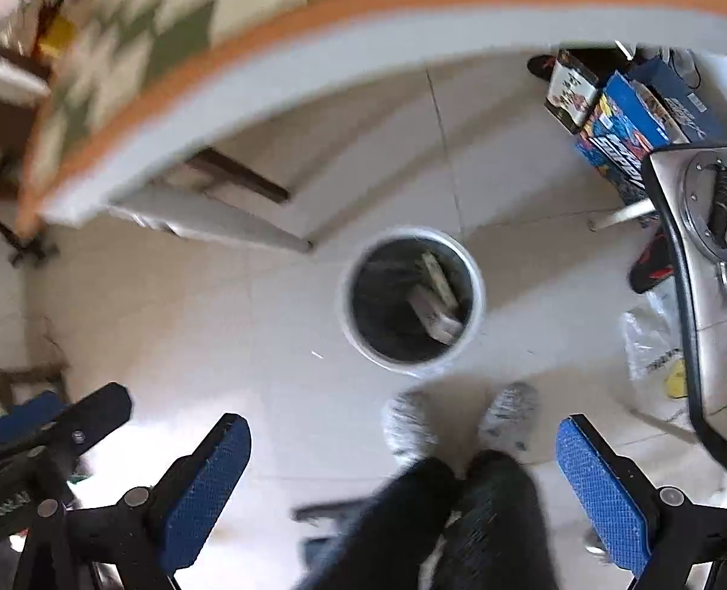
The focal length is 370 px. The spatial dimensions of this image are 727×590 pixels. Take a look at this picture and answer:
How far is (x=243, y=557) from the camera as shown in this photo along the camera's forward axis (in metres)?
1.049

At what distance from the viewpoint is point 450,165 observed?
86.9 cm

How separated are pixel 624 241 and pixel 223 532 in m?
1.589

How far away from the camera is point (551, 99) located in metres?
0.734

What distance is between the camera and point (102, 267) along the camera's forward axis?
127.3 cm

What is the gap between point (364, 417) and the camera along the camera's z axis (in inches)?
36.26

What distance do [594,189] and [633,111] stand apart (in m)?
0.309

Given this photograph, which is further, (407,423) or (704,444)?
(407,423)

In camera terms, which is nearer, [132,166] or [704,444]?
[132,166]

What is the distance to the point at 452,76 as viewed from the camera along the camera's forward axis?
866 millimetres

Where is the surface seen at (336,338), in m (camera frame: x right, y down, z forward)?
(-0.070, 0.112, 0.947)

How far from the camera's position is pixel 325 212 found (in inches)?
38.02

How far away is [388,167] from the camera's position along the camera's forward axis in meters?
0.916

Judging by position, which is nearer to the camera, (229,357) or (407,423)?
(407,423)

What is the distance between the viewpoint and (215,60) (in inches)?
7.22

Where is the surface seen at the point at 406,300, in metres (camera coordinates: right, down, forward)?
(0.094, 0.012, 0.802)

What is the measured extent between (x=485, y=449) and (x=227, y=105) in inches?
31.68

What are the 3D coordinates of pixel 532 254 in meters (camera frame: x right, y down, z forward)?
(0.400, -0.102, 0.807)

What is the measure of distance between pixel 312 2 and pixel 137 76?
0.156 metres

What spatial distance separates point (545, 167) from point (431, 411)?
0.675 m

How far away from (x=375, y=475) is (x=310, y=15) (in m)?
0.991

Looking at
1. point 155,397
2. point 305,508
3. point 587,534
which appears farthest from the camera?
point 155,397

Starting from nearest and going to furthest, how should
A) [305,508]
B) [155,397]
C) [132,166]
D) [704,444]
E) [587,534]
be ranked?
1. [132,166]
2. [704,444]
3. [587,534]
4. [305,508]
5. [155,397]
